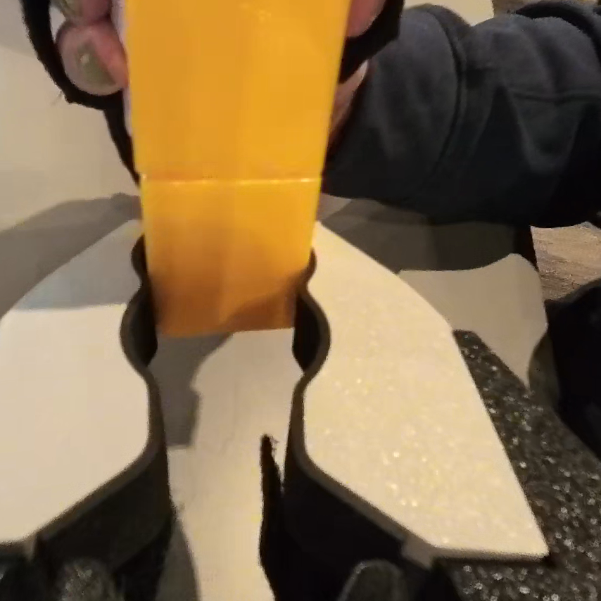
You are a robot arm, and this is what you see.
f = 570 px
- How far does point x=136, y=388 lie from the point of view of this shot? Roughly is fine.
- About 0.08 m.
- distance point x=523, y=421 and point x=136, y=388
Roughly is fine.
- About 0.05 m.
- How far do you reckon point x=370, y=197 is from point x=592, y=489? Roughly is fine.
- About 0.23 m.
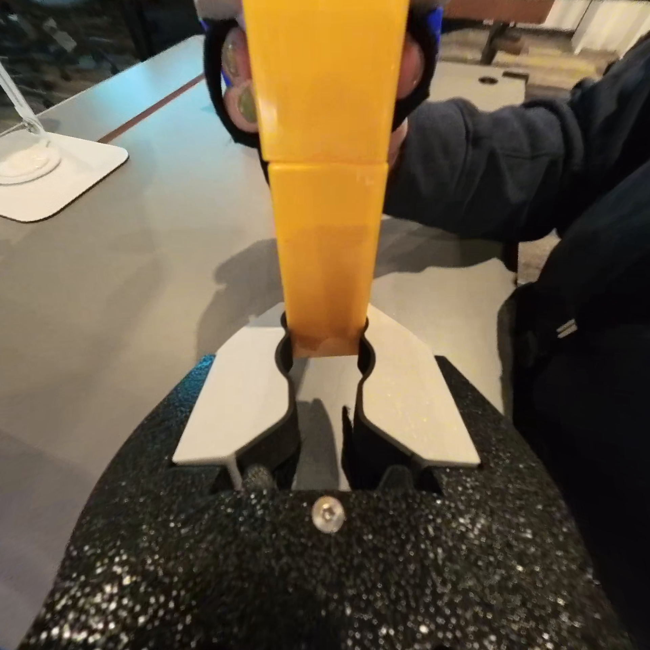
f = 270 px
- How far does point x=404, y=290 lie from the point of view of this shot? Roughly is fine.
- About 0.26 m.
- distance point x=134, y=452 and point x=532, y=353
Roughly is fine.
- About 0.25 m.
- How far do you reckon point x=611, y=584 is from point x=130, y=463? Roughly is fine.
- About 0.23 m.
